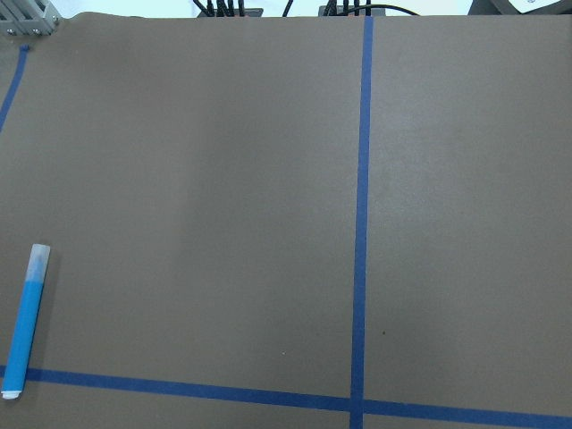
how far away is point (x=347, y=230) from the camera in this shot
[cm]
Depth: 37.9 centimeters.
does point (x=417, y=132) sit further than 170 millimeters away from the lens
Yes.
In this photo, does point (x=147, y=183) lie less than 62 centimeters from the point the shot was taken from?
Yes.
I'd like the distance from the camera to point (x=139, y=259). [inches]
The camera is 15.2 inches from point (x=139, y=259).
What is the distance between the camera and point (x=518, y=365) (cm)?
The depth is 32.6 centimeters.
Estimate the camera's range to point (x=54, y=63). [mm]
483 millimeters from the camera.
